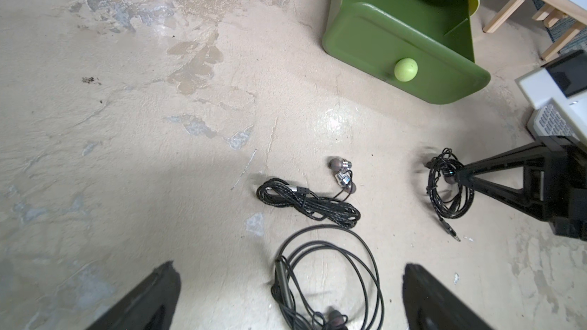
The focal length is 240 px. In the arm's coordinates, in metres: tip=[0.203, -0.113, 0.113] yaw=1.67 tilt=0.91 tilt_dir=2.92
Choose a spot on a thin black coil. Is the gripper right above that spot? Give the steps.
Thin black coil: at (335, 284)
Where the gripper would land: (246, 261)
Error right in the picture ~ 0.077 m
Error up in the picture ~ -0.020 m
Picture right, in the arm's axes = (cos(yaw), sin(yaw)) = (cos(1.67), sin(1.67)) = (-0.099, 0.995)
Picture up, in the arm's axes = (-sin(yaw), cos(yaw)) = (-0.995, -0.099)
Move = error right * picture right + error up * picture up = 0.077 * (-0.099, 0.995) + (-0.020) * (-0.995, -0.099) = (0.012, 0.079) m
Goal = tip + move = (0.203, -0.113) + (0.012, 0.079) = (0.215, -0.034) m
Length of the move = sqrt(0.012**2 + 0.079**2) = 0.080 m
Lined up (within 0.02 m)? 0.080 >= 0.02, so no
